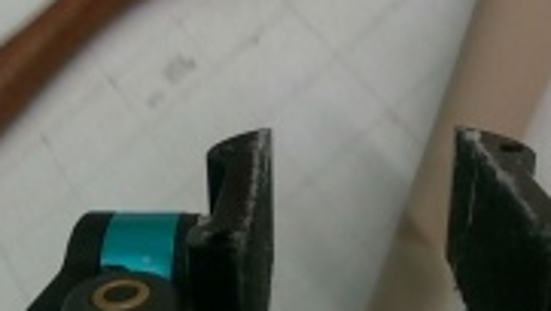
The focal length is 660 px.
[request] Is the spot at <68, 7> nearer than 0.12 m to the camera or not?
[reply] no
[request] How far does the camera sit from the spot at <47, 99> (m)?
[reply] 0.181
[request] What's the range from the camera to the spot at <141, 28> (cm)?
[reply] 17.8
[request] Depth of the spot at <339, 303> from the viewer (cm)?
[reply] 13.7
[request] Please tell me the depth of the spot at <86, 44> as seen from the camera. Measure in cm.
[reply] 18.2
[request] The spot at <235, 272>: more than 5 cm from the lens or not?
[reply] yes
